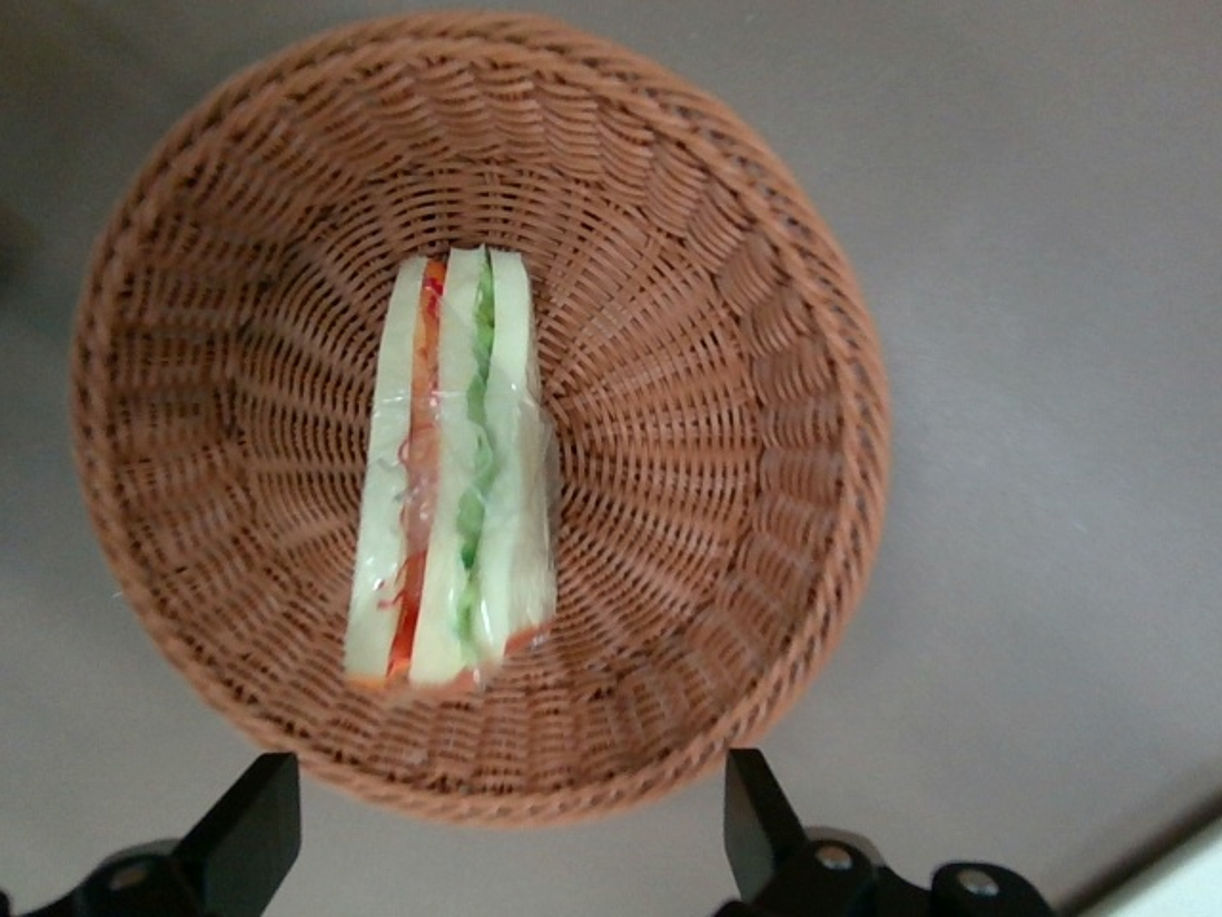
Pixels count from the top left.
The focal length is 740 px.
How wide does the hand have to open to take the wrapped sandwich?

~5.6 cm

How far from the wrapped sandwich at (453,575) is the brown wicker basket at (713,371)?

~13.2 cm

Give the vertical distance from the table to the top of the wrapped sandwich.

~12.6 cm

